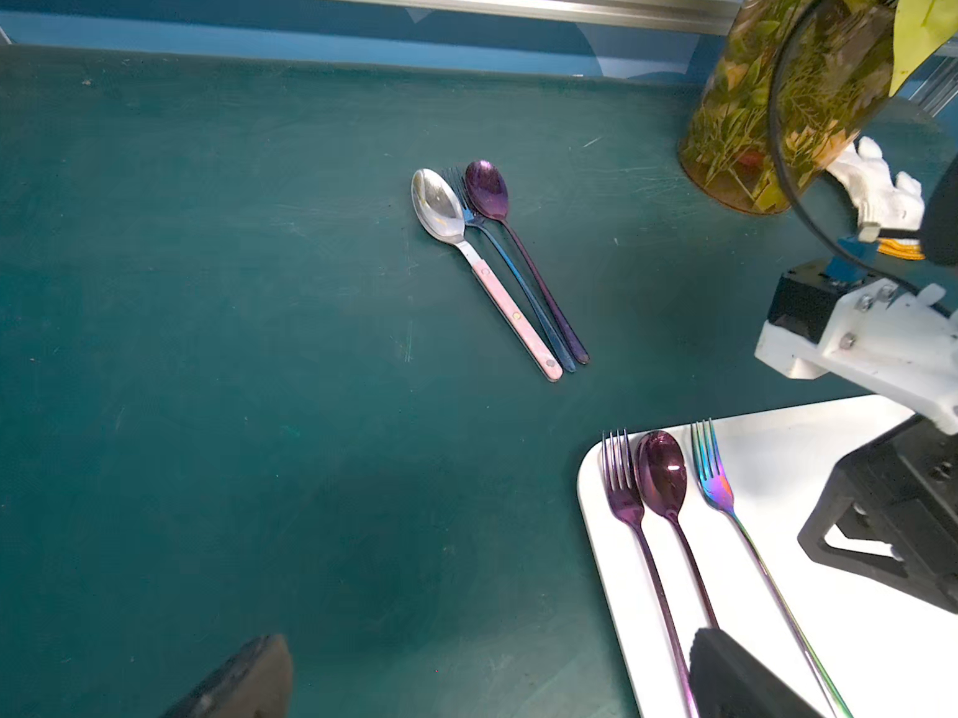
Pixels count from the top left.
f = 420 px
Suppose you stand behind the camera facing the same way. Which shoulder, right or left, is the purple fork @ (624, 498) farther from?
Answer:
Left.
If the image were flipped so that up becomes down, which side of the purple fork @ (624, 498) would the silver spoon @ (438, 206) be on, left or right?
Answer:
Left.
Which direction, right or left, do you sweep the blue fork @ (554, 335) to get it farther from the gripper, as the camera sees it?
Answer:
Right.
